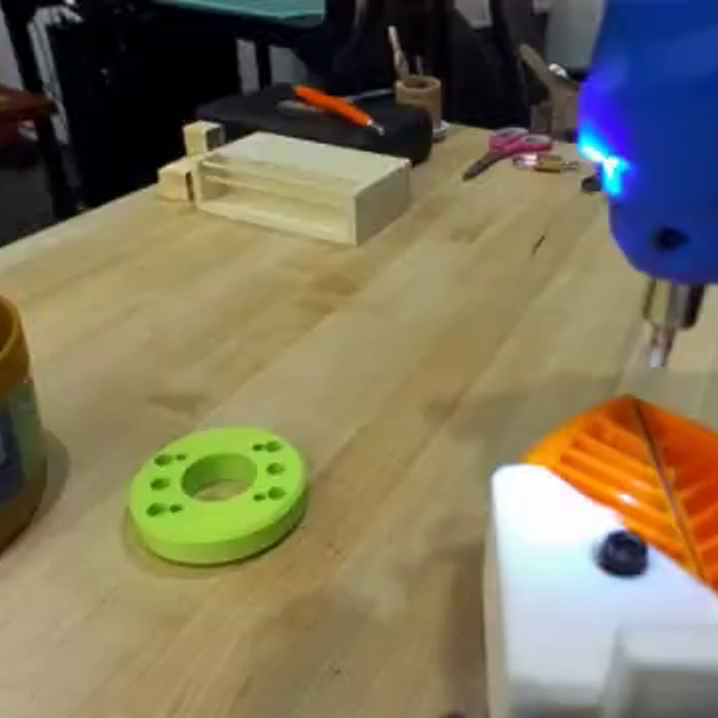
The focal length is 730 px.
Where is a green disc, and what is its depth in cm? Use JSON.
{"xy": [218, 485], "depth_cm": 39.5}
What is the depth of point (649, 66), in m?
0.115
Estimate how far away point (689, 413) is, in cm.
47.8
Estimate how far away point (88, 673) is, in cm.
30.3
